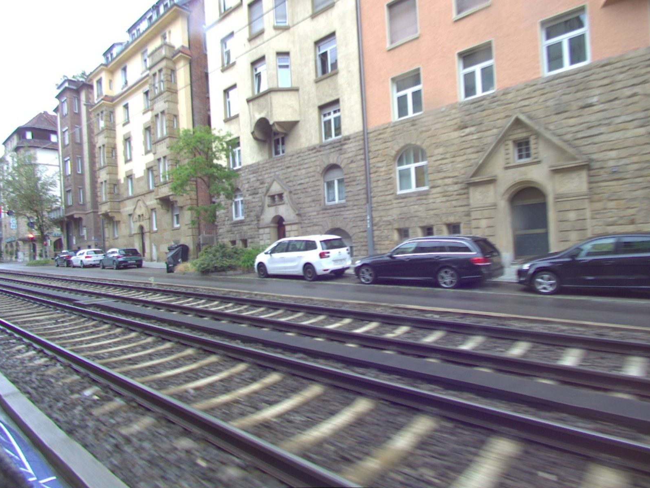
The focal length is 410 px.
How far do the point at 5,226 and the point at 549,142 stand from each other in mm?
85015

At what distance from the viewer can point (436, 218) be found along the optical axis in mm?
16757

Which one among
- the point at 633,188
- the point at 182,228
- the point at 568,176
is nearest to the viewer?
the point at 633,188

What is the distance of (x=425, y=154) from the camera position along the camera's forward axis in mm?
17734

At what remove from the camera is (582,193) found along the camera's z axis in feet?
42.7

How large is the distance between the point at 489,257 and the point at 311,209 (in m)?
12.1

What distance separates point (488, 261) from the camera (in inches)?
432

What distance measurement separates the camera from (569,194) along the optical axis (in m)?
13.3

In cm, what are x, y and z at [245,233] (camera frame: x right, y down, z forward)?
(-498, -67, 2562)

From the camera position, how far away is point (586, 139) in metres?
13.0

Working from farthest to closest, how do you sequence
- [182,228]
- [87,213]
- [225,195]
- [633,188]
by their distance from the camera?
[87,213] > [182,228] > [225,195] > [633,188]

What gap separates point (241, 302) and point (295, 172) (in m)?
13.0

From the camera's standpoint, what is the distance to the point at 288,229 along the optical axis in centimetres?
2259

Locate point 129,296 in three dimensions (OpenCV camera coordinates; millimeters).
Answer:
(-6268, 1643, 13236)

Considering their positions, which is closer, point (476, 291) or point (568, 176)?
point (476, 291)

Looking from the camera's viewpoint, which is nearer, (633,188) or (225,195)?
(633,188)

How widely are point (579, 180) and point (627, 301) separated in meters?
5.93

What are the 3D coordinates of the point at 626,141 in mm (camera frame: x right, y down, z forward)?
(9364, -3089, 12330)

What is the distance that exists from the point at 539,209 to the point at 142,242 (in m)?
32.1

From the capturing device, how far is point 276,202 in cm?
2321

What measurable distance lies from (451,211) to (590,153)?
5.10 m

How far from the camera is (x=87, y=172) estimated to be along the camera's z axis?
44.1 metres
